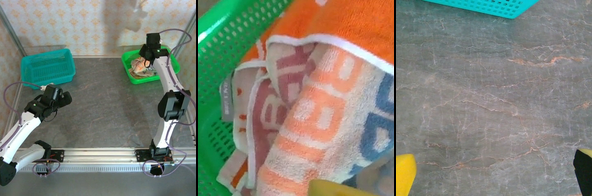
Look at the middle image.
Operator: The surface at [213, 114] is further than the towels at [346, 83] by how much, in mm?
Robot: The depth of the surface at [213, 114] minus the depth of the towels at [346, 83] comes out to 120 millimeters.
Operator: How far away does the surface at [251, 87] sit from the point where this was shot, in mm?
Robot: The depth of the surface at [251, 87] is 324 millimeters.
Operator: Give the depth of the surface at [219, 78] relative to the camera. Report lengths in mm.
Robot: The estimated depth of the surface at [219, 78] from the camera is 339 millimeters.
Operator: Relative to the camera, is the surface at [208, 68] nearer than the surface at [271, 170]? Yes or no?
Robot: no
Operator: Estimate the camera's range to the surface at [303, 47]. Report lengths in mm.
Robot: The surface at [303, 47] appears at a camera distance of 264 millimeters.
